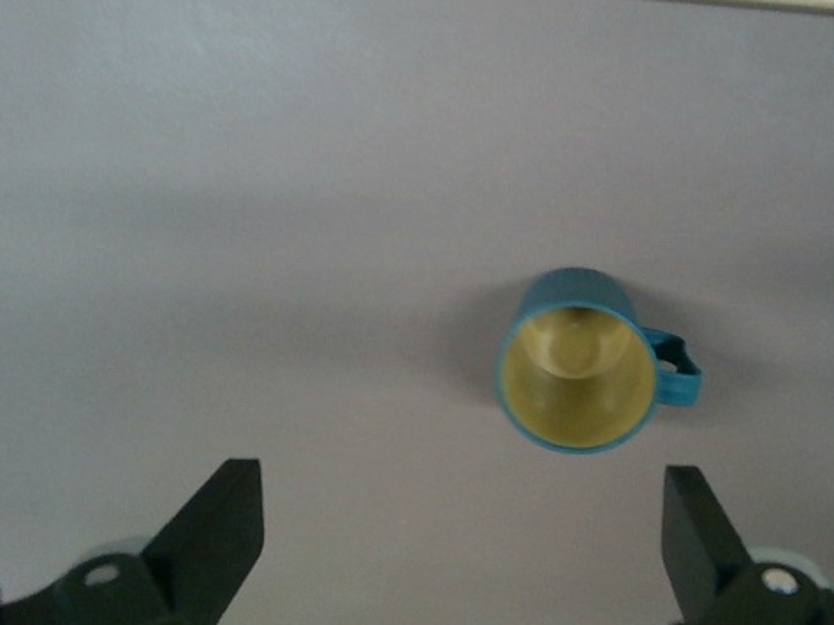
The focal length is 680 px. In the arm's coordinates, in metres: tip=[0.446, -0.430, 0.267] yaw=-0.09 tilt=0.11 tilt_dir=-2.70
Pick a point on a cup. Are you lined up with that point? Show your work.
Cup: pixel (585, 375)
Where the gripper would land: (525, 301)
Offset right in the image ~ 0.034 m
Offset up in the image ~ -0.056 m
Image right, in the arm's axes = (cos(yaw), sin(yaw)) = (cos(-0.09), sin(-0.09)) = (0.996, -0.090)
Image up, in the arm's axes = (-sin(yaw), cos(yaw)) = (0.090, 0.996)
Move = offset right * image right + offset up * image up = 0.034 * (0.996, -0.090) + (-0.056) * (0.090, 0.996) = (0.029, -0.059) m
Target = tip + move = (0.446, -0.430) + (0.029, -0.059) = (0.475, -0.489) m
Distance to move = sqrt(0.029**2 + (-0.059)**2) = 0.066 m
Lined up (within 0.02 m)? 0.066 >= 0.02, so no
